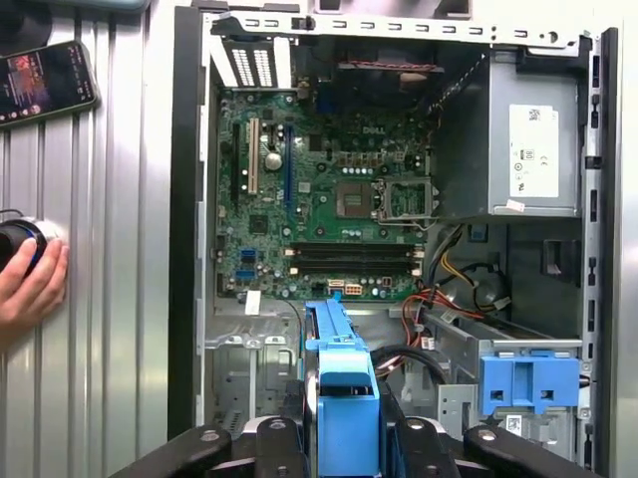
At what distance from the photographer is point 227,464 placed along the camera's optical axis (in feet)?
0.329

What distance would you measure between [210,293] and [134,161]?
0.185 meters

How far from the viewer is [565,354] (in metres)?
0.326

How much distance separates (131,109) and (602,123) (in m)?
0.487

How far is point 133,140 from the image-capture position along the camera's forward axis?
18.45 inches

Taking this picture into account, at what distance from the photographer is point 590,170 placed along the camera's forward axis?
32.4cm

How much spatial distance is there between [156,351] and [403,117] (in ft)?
1.338

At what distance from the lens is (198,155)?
30.6 cm

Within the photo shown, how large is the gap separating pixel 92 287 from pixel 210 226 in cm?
16.9

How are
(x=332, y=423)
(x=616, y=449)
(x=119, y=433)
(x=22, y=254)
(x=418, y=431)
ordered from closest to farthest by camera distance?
(x=418, y=431) < (x=332, y=423) < (x=616, y=449) < (x=22, y=254) < (x=119, y=433)

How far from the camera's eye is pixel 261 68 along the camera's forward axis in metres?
0.403

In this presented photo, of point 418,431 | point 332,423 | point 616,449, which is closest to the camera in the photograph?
point 418,431

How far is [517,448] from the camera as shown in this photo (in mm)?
99

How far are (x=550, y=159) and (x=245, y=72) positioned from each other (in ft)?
1.001

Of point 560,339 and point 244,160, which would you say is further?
point 244,160

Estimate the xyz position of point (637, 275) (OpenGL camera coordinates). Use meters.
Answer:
(0.259, -0.025, -0.317)

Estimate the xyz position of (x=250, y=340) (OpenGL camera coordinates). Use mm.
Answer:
(-56, -78, -321)

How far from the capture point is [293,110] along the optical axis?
18.15 inches

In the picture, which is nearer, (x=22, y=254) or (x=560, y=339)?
(x=560, y=339)

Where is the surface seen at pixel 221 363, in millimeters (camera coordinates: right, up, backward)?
(-117, -144, -471)

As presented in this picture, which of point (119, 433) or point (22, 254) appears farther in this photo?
point (119, 433)

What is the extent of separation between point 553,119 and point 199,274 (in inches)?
12.65

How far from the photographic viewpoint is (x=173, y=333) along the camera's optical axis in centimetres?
30.1
